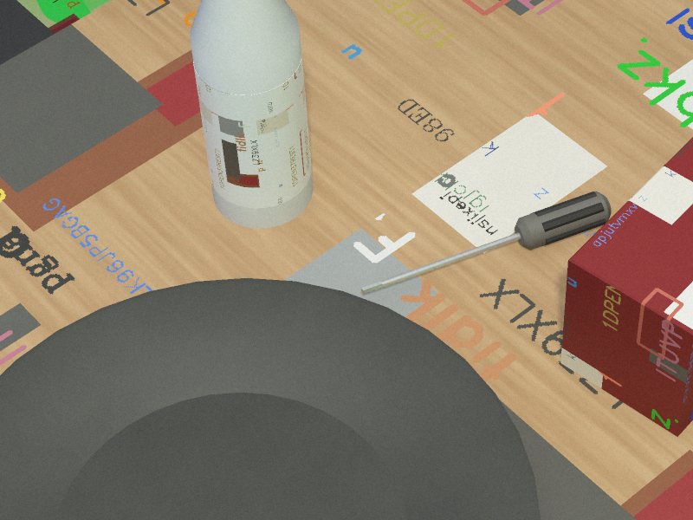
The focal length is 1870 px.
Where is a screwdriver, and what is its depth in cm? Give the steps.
Position in the image: (530, 231)
Edges: (361, 291), (609, 204)
Apparent span = sqrt((609 - 361)**2 + (291 - 204)**2) = 263 px
Real span ~ 12.7 cm
Distance from the camera = focal length * real span / apparent span = 1870 * 12.7 / 263 = 90.3 cm
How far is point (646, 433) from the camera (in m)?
0.830
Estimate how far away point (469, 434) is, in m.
0.817
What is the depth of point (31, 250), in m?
0.915
